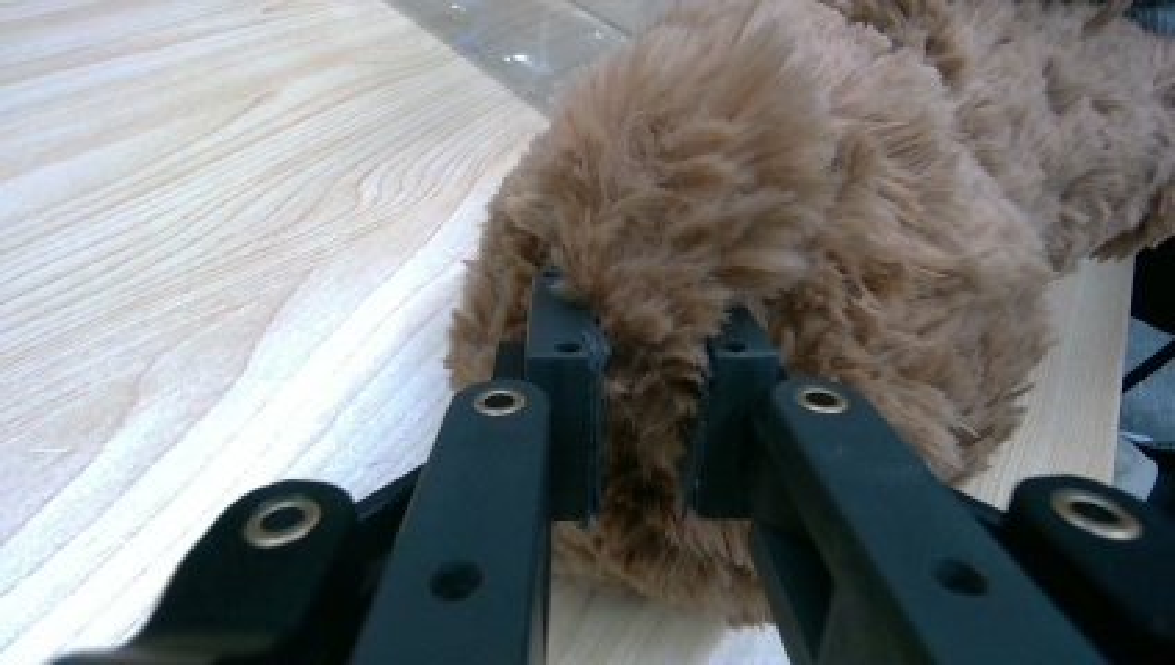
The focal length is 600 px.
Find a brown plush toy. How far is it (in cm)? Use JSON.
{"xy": [846, 164], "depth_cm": 9.9}
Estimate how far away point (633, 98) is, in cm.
9.5
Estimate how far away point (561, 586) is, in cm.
15.4
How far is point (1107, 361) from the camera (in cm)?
25.4
